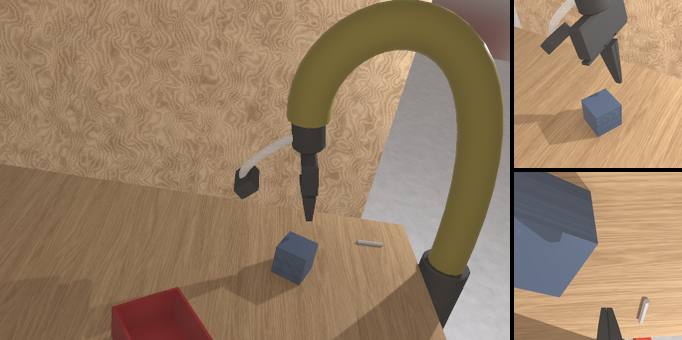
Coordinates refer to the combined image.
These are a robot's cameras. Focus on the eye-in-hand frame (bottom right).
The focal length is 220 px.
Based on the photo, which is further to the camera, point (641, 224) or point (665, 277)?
point (665, 277)

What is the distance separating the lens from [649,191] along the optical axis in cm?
16.5

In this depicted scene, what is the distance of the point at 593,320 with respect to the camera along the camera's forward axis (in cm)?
30.0

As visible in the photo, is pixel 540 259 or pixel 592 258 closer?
pixel 540 259

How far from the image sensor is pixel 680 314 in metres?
0.312

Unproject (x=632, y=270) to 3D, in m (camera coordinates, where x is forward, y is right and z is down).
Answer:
(0.231, 0.036, 0.015)

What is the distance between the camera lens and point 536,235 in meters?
0.113

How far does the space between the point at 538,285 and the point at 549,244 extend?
38mm

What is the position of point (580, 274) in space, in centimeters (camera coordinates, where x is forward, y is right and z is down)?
(22.7, -1.8, 1.9)

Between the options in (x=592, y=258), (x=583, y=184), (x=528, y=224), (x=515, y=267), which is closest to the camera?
(x=528, y=224)

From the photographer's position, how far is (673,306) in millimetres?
292

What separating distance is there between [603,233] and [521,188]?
8.6cm

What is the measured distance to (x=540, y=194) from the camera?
0.410 feet

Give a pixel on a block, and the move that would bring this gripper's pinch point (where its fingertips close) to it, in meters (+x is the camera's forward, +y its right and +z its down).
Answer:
(537, 233), offset (-0.013, -0.036, -0.044)

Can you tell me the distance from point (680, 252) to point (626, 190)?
93mm

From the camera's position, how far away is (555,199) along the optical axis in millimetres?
129

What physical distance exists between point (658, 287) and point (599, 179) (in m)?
0.154

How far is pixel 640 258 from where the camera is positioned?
0.718ft
